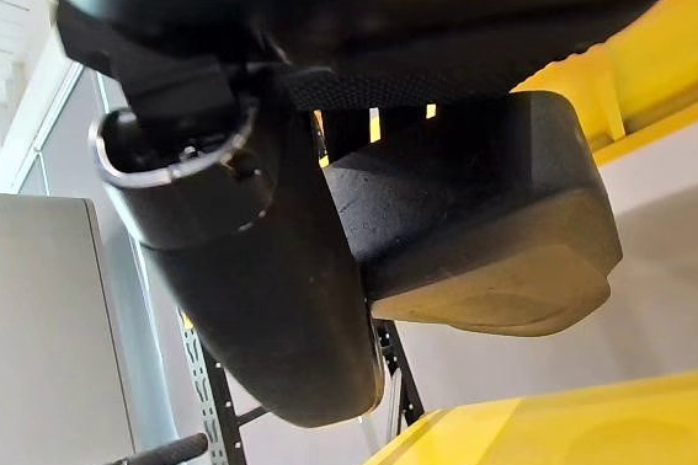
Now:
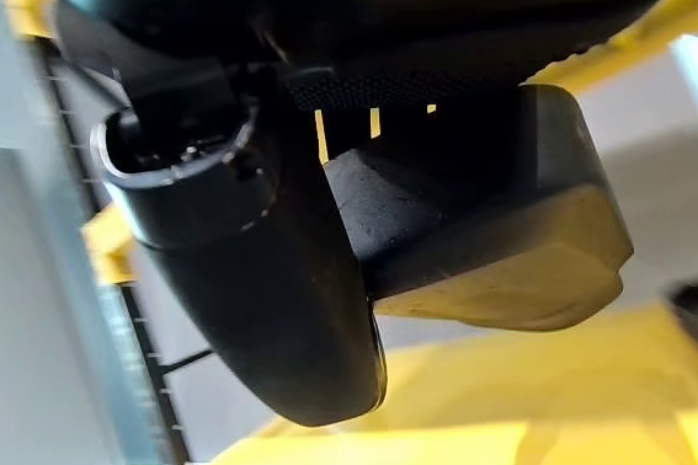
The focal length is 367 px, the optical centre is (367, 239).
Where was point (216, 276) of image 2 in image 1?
on the gripper
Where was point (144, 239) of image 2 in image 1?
on the gripper
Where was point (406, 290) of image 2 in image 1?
on the gripper
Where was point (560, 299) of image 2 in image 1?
on the gripper
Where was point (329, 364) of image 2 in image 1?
on the gripper
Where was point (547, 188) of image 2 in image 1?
on the gripper
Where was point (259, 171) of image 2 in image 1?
on the gripper
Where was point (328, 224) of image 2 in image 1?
on the gripper
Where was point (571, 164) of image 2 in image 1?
on the gripper
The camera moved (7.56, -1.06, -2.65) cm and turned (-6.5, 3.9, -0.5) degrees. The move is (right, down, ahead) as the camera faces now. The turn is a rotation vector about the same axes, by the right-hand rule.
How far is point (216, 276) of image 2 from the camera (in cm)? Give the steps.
Same point in image 1: it moves with the camera, so can't triangulate
Depth ~ 6.3 cm
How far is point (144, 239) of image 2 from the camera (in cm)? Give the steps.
Same point in image 1: it moves with the camera, so can't triangulate
Depth ~ 6.0 cm
